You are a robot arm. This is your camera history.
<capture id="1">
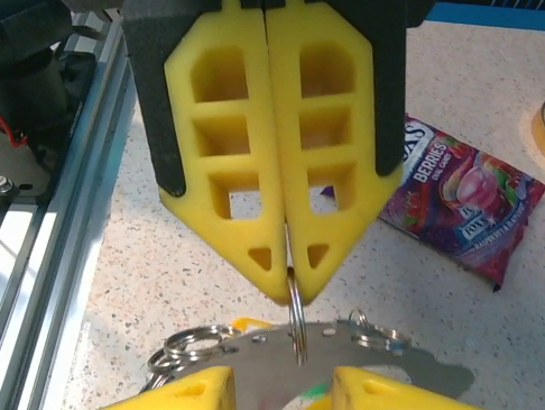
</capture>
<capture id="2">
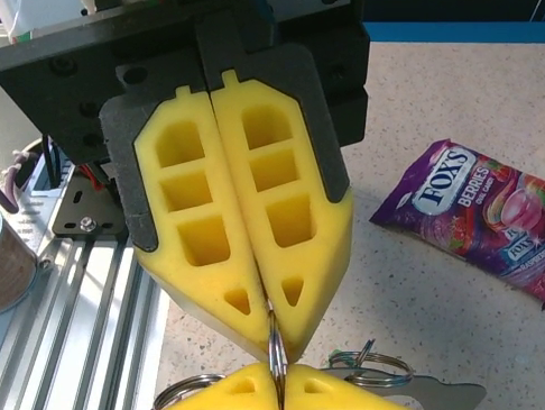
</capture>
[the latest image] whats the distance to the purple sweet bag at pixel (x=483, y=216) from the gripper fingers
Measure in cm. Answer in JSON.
{"estimate_cm": 34.9}

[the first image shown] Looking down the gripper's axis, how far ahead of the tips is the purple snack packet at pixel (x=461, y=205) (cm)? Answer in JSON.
{"estimate_cm": 26.6}

